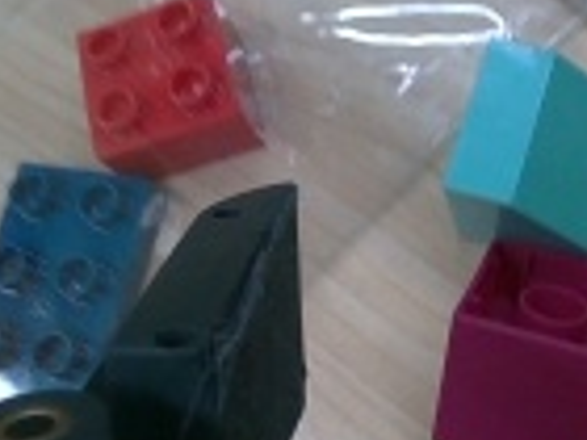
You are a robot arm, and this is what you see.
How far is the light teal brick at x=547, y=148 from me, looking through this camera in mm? approx. 160 millimeters
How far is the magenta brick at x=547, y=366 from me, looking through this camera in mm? approx. 146 millimeters
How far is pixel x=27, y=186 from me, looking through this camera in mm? approx. 204 millimeters
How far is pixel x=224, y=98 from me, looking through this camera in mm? approx. 192 millimeters
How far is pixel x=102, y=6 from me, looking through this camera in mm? approx. 229 millimeters
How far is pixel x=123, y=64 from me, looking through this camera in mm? approx. 198 millimeters
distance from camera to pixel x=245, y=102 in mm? approx. 198 millimeters
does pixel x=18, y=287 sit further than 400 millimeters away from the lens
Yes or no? no
